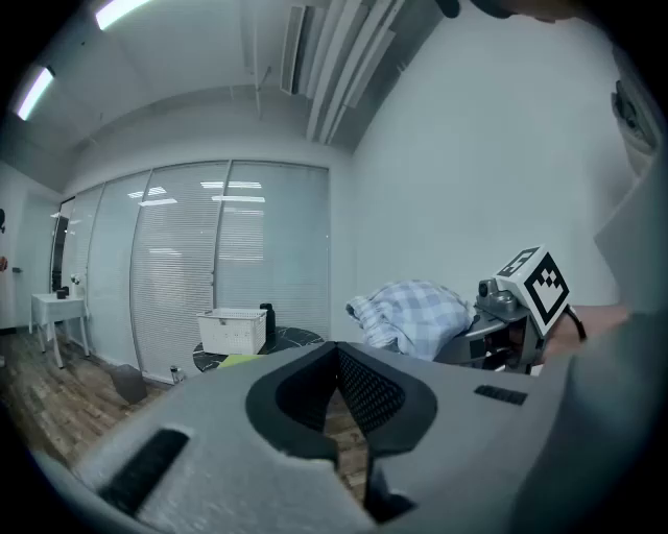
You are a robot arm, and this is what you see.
Is the point at 413,261 further away from the camera than the point at 430,275? Yes.
Can you see the basket? Yes.
Tell me the distance from the viewpoint to the point at 208,342. Tell me briefly. Measured from the camera, the point at 208,342 is 66.5 centimeters away.
